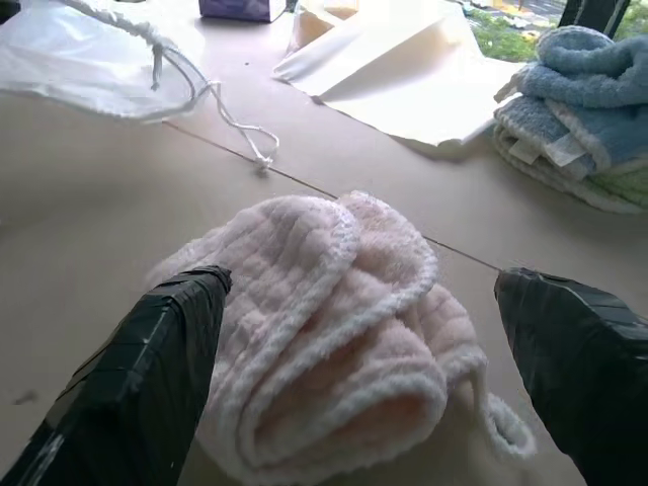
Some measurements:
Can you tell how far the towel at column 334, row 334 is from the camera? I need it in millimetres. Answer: approximately 144 millimetres
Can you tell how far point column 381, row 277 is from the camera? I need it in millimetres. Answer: approximately 167 millimetres
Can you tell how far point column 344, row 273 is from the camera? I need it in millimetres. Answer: approximately 162 millimetres
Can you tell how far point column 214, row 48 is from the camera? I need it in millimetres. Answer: approximately 536 millimetres
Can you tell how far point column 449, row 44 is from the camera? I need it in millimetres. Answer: approximately 446 millimetres
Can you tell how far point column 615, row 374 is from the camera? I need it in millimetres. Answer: approximately 60 millimetres
